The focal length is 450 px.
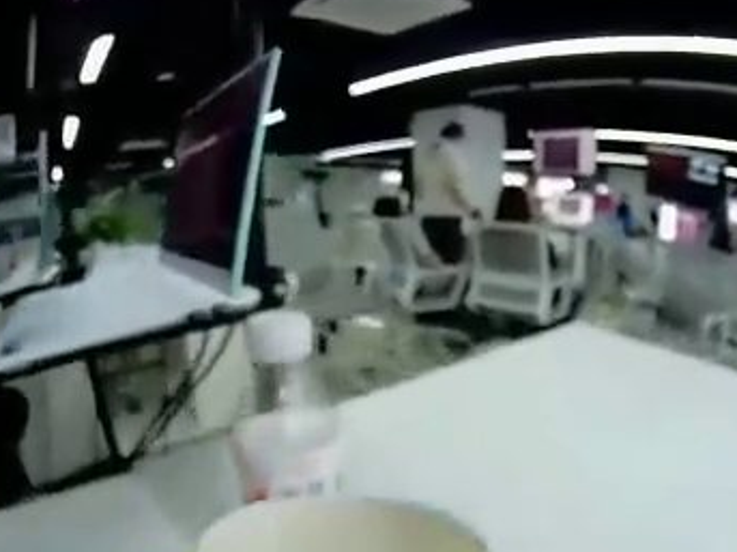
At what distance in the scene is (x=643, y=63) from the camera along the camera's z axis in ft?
13.178

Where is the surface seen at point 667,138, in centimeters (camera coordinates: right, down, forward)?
(364.9, -190.2, 461.4)

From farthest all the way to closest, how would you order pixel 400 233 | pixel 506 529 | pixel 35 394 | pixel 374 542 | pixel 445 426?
pixel 400 233 > pixel 35 394 > pixel 445 426 > pixel 506 529 > pixel 374 542

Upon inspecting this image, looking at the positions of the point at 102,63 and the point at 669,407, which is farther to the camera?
the point at 102,63

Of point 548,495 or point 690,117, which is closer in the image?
point 548,495

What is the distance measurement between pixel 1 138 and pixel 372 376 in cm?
404.4

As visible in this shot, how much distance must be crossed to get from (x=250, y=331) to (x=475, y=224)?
8.238ft

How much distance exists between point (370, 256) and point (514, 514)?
278.6 centimetres

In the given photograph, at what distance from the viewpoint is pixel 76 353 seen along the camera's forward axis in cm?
31.9

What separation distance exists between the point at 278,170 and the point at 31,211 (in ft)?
8.567

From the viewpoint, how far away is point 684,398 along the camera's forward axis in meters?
0.524

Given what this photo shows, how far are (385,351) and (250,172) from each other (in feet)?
8.151

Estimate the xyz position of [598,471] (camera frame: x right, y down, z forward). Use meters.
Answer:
(0.225, 0.175, 0.369)

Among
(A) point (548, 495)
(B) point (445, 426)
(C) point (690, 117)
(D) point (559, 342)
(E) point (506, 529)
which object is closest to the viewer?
(E) point (506, 529)

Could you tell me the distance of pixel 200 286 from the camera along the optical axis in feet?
1.514

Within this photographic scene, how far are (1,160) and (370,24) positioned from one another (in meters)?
3.492

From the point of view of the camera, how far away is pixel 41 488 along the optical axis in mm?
1252

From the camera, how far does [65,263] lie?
3.916ft

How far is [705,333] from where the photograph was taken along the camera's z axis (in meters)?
1.851

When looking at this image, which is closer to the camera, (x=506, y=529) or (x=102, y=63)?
(x=506, y=529)

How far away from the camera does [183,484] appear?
0.351 m

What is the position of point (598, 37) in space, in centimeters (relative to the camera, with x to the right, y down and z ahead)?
(199.0, -219.8, 325.4)

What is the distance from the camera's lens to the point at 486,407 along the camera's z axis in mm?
516
